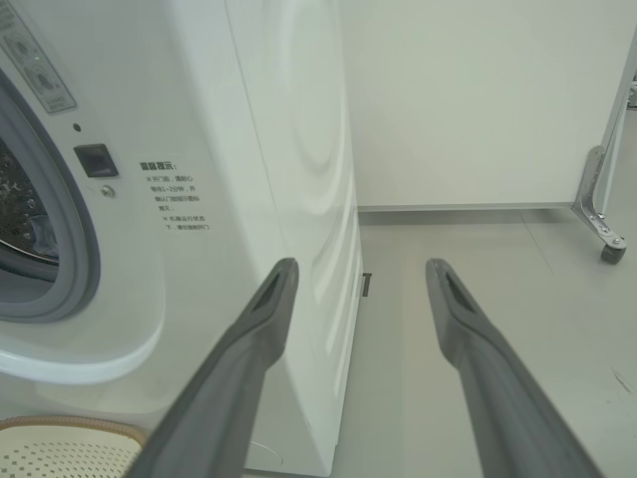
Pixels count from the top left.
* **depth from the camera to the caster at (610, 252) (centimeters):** 69.2
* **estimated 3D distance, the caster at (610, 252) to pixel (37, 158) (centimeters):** 99.4
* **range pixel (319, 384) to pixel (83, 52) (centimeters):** 35.3
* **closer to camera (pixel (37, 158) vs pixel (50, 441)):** pixel (37, 158)
